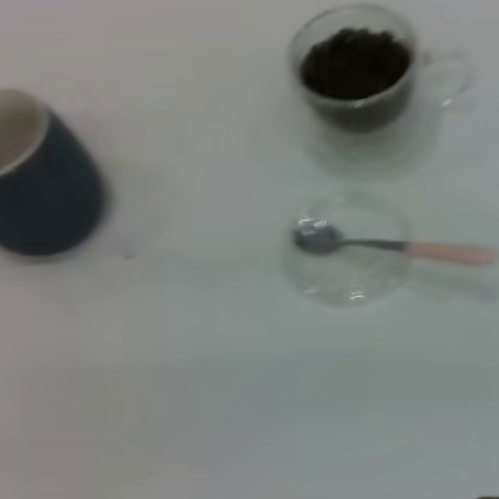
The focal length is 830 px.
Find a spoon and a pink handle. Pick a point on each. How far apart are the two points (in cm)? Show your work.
Spoon: at (315, 236), depth ≈ 55.7 cm
Pink handle: at (466, 254), depth ≈ 52.0 cm
Difference across the image ≈ 9.8 cm
Depth difference = 55.7 − 52.0 = 3.7 cm
Total distance = √(difference across the image² + depth difference²) = √(9.8² + 3.7²) = 10.5 cm
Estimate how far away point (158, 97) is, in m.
0.646
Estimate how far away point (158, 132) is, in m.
0.629
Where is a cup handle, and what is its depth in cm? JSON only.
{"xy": [447, 72], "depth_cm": 61.9}
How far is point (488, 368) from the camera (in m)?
0.506
